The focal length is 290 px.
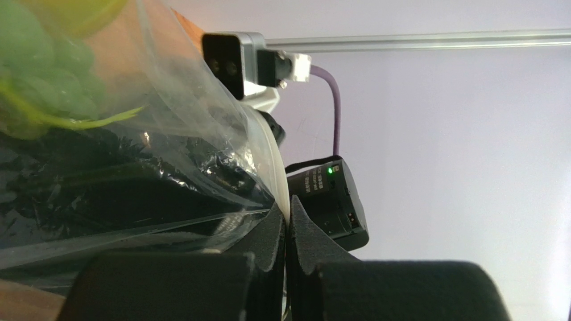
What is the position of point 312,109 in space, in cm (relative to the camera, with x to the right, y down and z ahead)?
(6.0, -13.8, 74.2)

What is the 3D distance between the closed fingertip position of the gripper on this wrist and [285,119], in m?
0.62

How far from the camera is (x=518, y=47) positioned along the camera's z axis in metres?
0.68

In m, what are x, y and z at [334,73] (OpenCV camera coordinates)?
(0.113, -0.224, 0.722)

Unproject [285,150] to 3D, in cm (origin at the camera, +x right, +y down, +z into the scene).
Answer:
(-1.1, -3.5, 76.6)

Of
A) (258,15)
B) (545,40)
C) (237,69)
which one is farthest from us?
(545,40)

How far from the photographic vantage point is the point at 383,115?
72.9cm

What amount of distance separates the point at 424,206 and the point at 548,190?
0.31 metres

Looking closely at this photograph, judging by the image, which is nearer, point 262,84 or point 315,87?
point 262,84

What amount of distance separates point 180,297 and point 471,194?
0.86m

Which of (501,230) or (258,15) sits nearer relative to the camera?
(258,15)

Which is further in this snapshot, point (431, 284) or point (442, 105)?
point (442, 105)

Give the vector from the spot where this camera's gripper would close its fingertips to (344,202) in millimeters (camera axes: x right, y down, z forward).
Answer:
(39, 8, 52)

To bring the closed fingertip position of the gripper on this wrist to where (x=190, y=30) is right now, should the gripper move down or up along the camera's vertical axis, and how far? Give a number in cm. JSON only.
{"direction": "up", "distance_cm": 27.1}

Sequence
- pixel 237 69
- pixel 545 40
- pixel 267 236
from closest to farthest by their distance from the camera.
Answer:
pixel 267 236 < pixel 237 69 < pixel 545 40

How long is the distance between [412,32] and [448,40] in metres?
0.09

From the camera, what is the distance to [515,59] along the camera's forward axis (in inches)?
26.86

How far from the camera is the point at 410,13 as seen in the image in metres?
0.58

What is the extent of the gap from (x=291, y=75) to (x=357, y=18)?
18.11 inches

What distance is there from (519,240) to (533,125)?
0.30 m

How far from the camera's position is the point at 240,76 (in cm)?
19.3

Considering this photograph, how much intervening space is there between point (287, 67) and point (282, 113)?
1.800 feet

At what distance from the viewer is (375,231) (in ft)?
2.56

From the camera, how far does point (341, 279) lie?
33 mm

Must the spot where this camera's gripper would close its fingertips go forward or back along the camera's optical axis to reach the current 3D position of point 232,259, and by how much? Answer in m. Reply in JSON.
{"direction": "back", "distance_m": 0.115}

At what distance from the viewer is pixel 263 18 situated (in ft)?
1.81

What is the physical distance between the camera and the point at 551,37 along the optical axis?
0.65m
